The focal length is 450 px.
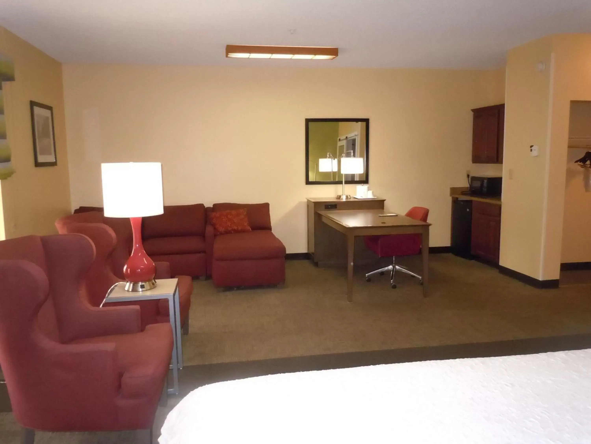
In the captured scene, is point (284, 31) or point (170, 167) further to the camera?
point (170, 167)

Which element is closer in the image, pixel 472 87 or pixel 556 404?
pixel 556 404

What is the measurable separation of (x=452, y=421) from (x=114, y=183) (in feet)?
7.08

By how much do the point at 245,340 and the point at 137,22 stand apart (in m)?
2.94

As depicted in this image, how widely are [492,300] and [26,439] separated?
4.06 meters

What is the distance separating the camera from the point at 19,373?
2025 millimetres

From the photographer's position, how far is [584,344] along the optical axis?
3.52 meters

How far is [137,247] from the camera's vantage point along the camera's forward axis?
2865 millimetres

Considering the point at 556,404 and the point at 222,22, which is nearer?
the point at 556,404

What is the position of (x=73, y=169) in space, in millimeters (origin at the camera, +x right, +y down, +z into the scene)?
(-2894, -681, 5883)

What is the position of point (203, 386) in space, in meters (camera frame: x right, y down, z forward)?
(-0.33, 0.59, 1.62)

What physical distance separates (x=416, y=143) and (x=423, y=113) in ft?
1.46

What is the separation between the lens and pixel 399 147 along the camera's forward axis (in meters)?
6.50

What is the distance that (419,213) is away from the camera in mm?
5137

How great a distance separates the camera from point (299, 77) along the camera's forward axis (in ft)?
20.2

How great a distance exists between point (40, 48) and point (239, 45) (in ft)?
7.14

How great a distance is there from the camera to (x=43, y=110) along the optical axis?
5027mm

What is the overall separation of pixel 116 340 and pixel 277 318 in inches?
73.8

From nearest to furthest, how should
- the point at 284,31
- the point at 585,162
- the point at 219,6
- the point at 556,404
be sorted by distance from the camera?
1. the point at 556,404
2. the point at 219,6
3. the point at 284,31
4. the point at 585,162

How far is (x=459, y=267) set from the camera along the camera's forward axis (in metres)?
5.91

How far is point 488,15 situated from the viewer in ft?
13.0

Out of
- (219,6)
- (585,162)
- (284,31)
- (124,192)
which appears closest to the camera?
(124,192)

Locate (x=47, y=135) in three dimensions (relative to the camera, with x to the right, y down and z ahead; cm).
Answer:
(-281, -98, 512)
